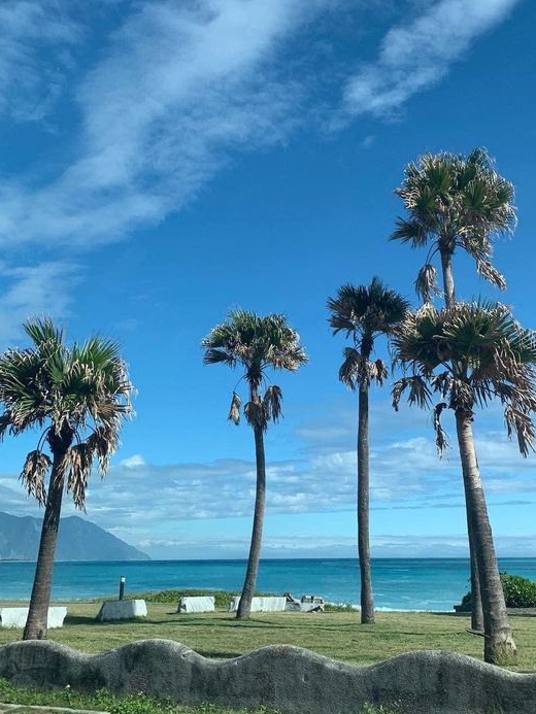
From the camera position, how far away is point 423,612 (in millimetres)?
33258

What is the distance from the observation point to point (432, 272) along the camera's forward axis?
20760 mm

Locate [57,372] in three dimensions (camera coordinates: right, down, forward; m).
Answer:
(-4.20, 0.30, 16.20)

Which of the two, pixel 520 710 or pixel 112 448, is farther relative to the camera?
pixel 112 448

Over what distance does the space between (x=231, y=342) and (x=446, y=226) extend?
11.3 meters

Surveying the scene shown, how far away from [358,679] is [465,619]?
19930 millimetres

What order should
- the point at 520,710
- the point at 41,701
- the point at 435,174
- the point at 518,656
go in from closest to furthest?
1. the point at 520,710
2. the point at 41,701
3. the point at 518,656
4. the point at 435,174

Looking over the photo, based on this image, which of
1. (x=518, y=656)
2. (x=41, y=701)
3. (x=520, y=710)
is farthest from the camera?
(x=518, y=656)

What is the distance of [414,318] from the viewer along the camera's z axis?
16.2 meters

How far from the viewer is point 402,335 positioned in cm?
1650

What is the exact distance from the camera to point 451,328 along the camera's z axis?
1544cm

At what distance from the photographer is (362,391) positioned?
26.3m

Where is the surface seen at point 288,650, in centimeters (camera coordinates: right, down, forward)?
(22, 323, 901)

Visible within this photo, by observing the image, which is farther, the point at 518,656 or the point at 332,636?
the point at 332,636

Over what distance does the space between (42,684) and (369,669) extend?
14.0ft

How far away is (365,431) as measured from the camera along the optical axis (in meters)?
26.0

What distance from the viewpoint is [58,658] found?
10246 mm

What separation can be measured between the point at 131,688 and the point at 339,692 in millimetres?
2591

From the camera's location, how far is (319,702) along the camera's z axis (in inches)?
343

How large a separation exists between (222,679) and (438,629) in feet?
46.3

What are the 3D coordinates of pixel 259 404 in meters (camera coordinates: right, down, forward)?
(-0.31, 1.68, 28.78)

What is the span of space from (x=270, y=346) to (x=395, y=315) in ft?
16.5

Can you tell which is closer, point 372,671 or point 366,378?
point 372,671
